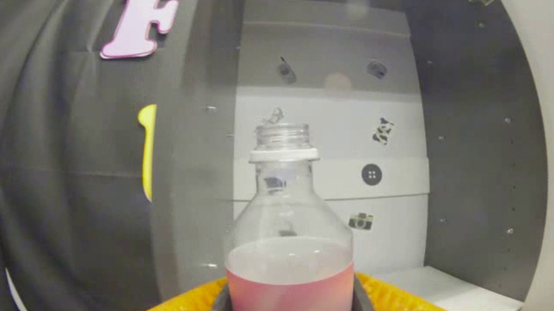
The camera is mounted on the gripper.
Farther one, the cabinet at pixel (476, 111) or the bottle at pixel (288, 283)? Reply in plain English.
Answer:
The cabinet.
Farther one, the surface at (342, 241) or the surface at (338, 115)? Reply in plain English.
Answer:
The surface at (338, 115).
Farther one, the surface at (433, 146) or the surface at (319, 241)? Reply in plain English.
Answer:
The surface at (433, 146).
Farther one, the surface at (335, 175) or the surface at (182, 181)? Reply in plain English.
Answer:
The surface at (335, 175).
From this vantage point, how far off is the surface at (443, 256)? [inches] Reply in plain English.
Answer:
It's about 16.1 in away.
I'd like to know the distance between the surface at (443, 256) and the cabinet at pixel (476, 111). [inches] Reply in plain English.
Answer:
About 11.9 in apart.
